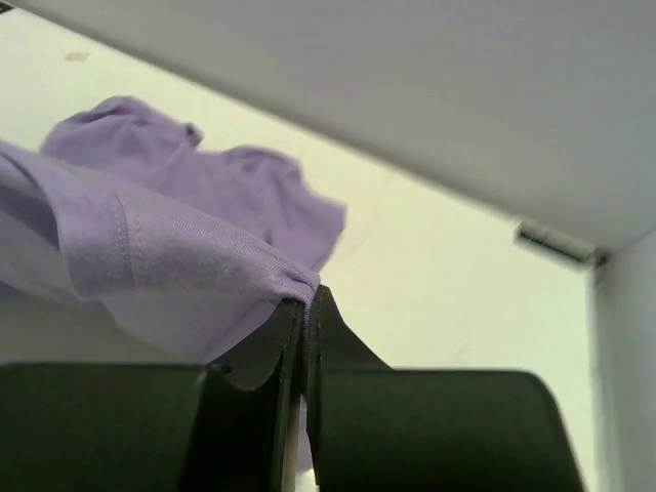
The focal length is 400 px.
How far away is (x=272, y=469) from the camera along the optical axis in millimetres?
67

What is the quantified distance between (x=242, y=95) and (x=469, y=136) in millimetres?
348

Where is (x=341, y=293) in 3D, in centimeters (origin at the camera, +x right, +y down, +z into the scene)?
(1.5, 4.8, 46.2)

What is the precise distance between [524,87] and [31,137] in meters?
0.611

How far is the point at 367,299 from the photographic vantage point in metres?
0.464

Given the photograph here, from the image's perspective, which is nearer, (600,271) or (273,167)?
(273,167)

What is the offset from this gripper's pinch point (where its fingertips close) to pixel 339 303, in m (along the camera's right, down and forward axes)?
(0.019, 0.042, 0.304)

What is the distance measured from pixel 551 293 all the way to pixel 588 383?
0.394 ft

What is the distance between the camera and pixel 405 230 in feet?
1.773

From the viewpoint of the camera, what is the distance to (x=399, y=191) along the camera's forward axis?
583 mm

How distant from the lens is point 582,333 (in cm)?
50.4

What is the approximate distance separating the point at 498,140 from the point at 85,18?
648 millimetres

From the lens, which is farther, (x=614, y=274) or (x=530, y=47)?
(x=614, y=274)

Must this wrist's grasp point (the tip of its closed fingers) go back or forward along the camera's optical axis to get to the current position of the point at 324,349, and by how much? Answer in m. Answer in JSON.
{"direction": "back", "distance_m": 0.062}

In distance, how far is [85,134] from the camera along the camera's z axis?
495 millimetres

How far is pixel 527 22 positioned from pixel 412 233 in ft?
0.885

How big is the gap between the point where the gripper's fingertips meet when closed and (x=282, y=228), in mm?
351

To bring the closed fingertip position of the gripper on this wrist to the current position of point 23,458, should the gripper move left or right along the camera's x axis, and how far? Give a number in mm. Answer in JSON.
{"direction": "left", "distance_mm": 16}

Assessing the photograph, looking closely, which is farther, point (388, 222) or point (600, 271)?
point (600, 271)

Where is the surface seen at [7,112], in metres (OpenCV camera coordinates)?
(-0.414, -0.181, 0.513)

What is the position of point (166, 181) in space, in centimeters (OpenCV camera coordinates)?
(-19.8, -8.6, 48.9)

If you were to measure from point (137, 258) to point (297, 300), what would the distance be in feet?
0.187

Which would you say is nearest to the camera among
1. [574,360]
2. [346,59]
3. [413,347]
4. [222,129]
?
[413,347]

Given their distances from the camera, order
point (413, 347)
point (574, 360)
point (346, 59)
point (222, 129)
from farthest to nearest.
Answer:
point (222, 129), point (346, 59), point (574, 360), point (413, 347)

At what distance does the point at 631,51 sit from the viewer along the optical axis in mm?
418

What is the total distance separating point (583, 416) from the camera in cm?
43.7

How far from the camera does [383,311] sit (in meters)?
0.460
